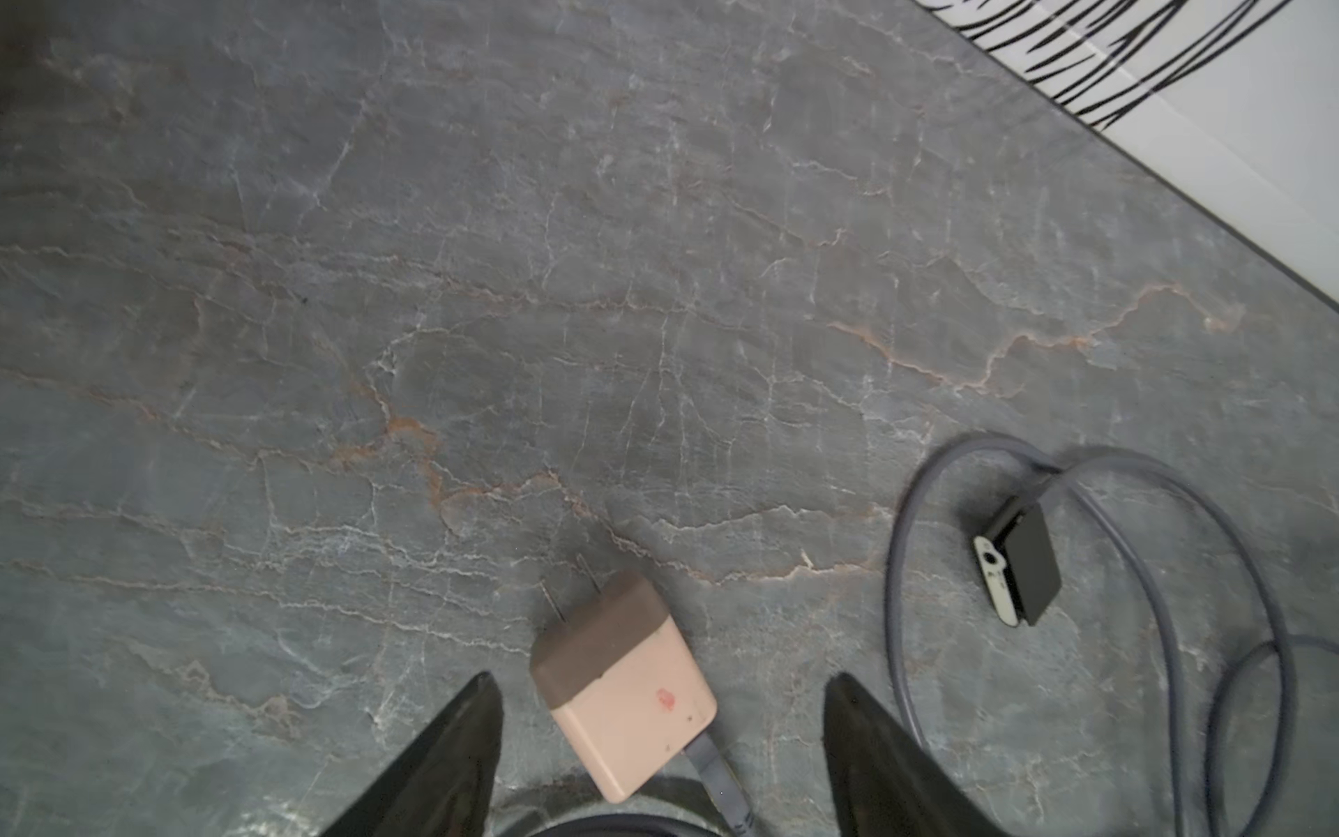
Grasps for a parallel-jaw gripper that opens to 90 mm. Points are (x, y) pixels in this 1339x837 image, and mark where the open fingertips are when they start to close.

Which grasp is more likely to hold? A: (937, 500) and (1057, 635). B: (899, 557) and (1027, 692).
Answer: A

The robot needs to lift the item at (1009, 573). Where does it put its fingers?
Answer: [[938, 591], [1061, 530]]

